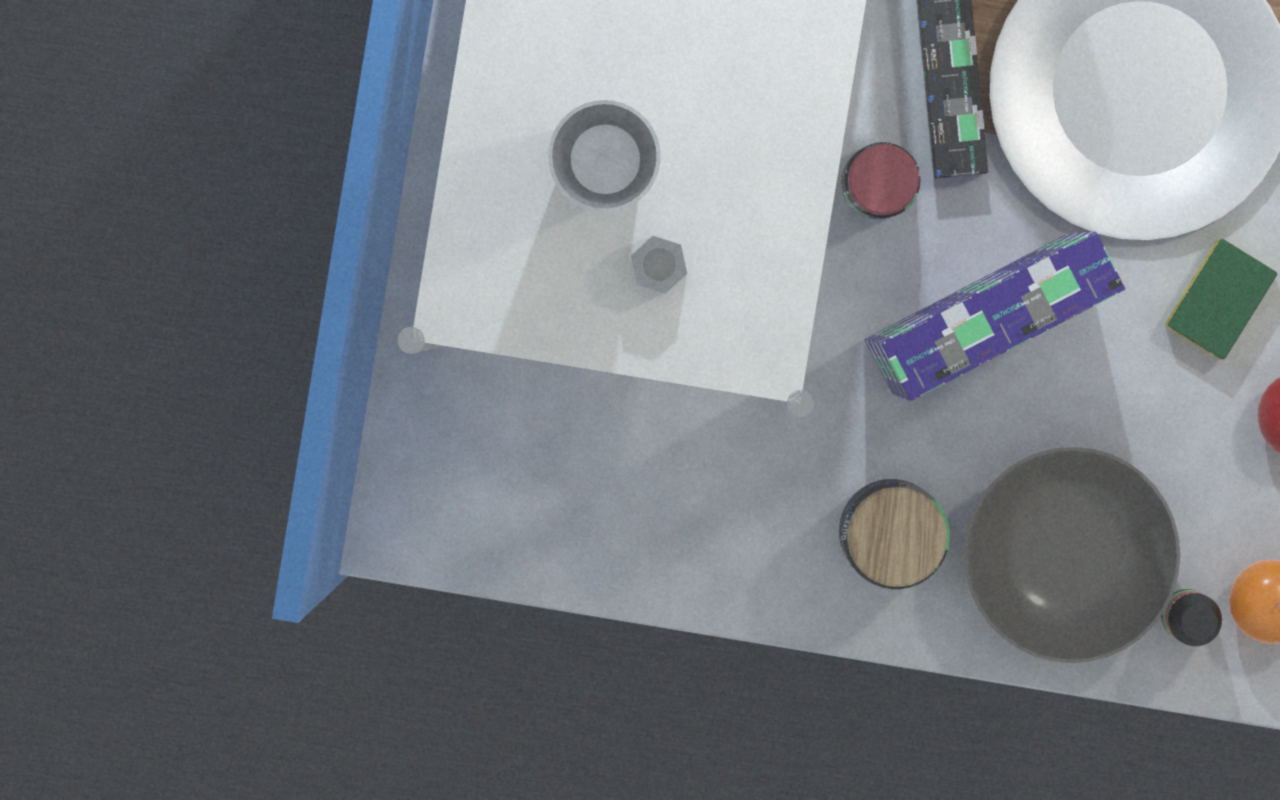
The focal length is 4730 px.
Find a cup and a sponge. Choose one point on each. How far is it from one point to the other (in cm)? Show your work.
Cup: pixel (604, 156), depth ≈ 354.1 cm
Sponge: pixel (1221, 299), depth ≈ 399.4 cm
Difference across the image ≈ 52.7 cm
Depth difference = 399.4 − 354.1 = 45.3 cm
Total distance = √(difference across the image² + depth difference²) = √(52.7² + 45.3²) = 69.5 cm
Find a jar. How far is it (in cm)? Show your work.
Location: (880, 180)
Edge pixels: (845, 198), (916, 163)
Apparent size = √((916 − 845)² + (198 − 163)²) = 79 px
Physical size ≈ 6.6 cm
Distance from the camera = focal length × physical size ÷ apparent size = 4730 × 6.6 ÷ 79 = 395.2 cm
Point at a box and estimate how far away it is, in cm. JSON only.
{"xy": [994, 314], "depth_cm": 373.9}
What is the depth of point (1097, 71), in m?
4.016
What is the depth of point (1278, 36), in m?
4.002
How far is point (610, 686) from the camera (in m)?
4.782
